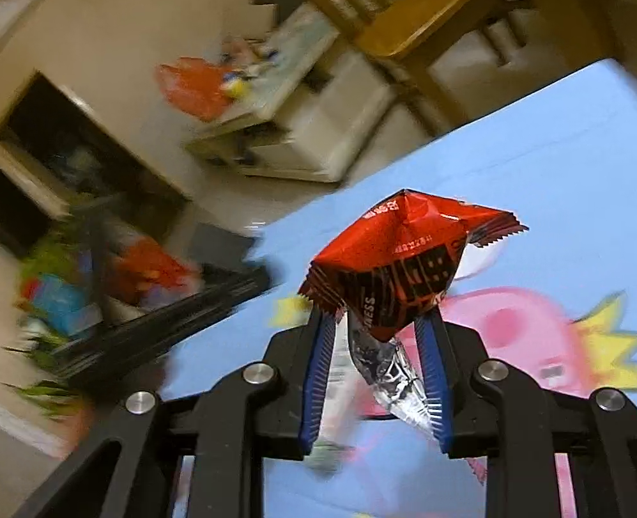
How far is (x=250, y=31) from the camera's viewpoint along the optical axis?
3.010 m

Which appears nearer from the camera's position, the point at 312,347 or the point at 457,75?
the point at 312,347

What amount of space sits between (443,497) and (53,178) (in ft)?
12.837

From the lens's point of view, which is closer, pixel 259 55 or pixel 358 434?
pixel 358 434

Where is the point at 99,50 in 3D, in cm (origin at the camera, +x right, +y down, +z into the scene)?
(-199.3, -168.5, 268.5)

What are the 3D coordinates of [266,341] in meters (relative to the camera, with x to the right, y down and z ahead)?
(-0.055, 0.087, 0.405)

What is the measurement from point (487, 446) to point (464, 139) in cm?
31.2

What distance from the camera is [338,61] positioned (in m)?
1.416

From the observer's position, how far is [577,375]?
0.166 m

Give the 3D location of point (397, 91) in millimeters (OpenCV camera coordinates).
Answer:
(228, -496, 1074)

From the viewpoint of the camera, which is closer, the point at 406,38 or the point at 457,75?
the point at 406,38

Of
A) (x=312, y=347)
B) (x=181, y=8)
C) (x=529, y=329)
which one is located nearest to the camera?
(x=312, y=347)

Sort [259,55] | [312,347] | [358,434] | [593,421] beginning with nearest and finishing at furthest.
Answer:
1. [593,421]
2. [312,347]
3. [358,434]
4. [259,55]

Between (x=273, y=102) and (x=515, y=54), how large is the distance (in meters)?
0.854

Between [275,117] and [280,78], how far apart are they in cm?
14.5

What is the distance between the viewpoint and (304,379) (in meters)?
0.088

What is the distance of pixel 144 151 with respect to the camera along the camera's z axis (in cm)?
310.2

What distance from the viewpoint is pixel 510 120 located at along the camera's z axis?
0.292 metres

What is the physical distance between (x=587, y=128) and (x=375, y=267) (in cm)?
24.0

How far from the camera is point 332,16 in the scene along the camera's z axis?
3.010 feet

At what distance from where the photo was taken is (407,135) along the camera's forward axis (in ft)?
4.236

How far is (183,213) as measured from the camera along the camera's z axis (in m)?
3.363

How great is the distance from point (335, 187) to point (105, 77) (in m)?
2.641
